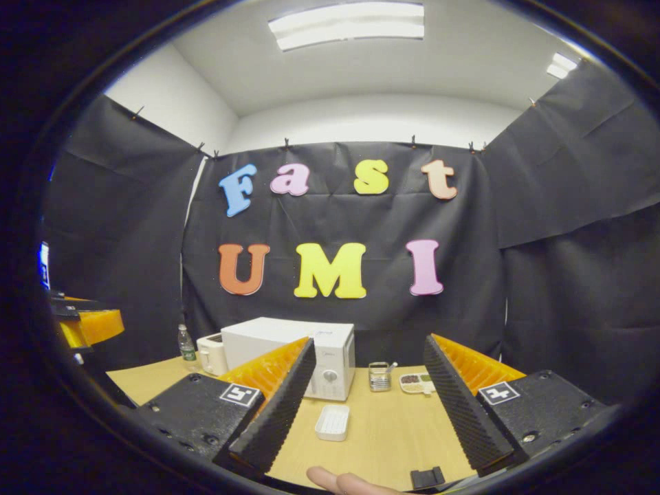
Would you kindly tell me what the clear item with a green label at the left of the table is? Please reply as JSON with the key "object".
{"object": "bottle"}

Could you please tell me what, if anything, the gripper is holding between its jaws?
The gripper's jaws are open and are not holding anything.

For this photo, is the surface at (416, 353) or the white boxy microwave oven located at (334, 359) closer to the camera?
the white boxy microwave oven located at (334, 359)

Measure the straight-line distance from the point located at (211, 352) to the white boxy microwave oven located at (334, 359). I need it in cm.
approximately 41.3 centimeters

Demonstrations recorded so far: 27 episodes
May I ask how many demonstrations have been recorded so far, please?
27 episodes

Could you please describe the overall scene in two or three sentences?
A light wooden table stands in a space enclosed by black cloth, with colourful letters spelling "Fast UMI" on the back curtain. A white boxy appliance, a bottle and several small items sit on the table. Black and orange gripper jaws reach in from the lower part of the view, and some fingertips show at the bottom edge.

